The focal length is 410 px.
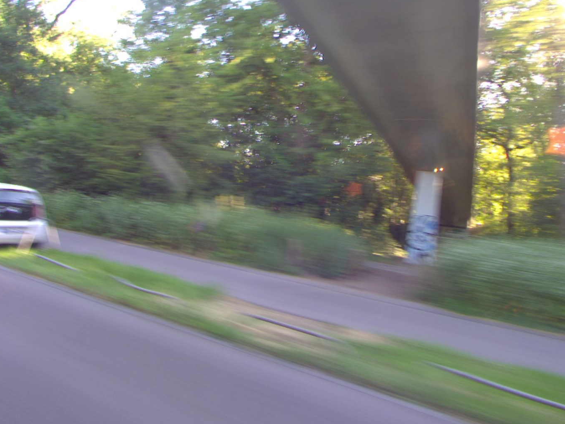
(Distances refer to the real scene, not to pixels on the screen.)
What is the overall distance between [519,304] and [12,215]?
10476mm

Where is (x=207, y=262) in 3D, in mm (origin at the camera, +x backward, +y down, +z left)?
(-10497, 1256, 1940)

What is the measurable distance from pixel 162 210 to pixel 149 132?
3921 mm

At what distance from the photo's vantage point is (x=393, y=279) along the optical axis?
13.2 m

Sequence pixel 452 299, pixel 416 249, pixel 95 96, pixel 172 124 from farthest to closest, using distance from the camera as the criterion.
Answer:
pixel 416 249, pixel 172 124, pixel 95 96, pixel 452 299

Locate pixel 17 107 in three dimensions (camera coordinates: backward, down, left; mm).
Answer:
(-20966, -5274, 13902)

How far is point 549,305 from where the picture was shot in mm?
7811

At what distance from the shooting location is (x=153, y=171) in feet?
46.8

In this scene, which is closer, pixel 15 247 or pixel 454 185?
pixel 15 247

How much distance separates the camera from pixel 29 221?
9.14m

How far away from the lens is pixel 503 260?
29.1ft

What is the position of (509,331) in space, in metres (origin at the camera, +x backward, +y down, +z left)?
(-7.25, 1.97, -3.86)

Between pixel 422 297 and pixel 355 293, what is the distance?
56.1 inches

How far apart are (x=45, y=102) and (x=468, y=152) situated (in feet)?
69.1

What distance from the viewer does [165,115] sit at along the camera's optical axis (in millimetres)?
13378

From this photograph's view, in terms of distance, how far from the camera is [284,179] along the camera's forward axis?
24655 mm

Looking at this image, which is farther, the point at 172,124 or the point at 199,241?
the point at 172,124

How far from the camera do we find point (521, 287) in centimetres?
804

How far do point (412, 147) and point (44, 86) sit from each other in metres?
19.0

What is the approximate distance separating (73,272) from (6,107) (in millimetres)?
19842

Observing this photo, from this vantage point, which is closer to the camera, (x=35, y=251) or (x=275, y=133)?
(x=35, y=251)

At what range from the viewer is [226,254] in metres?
10.9

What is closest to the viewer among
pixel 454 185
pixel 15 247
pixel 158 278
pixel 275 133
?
pixel 158 278
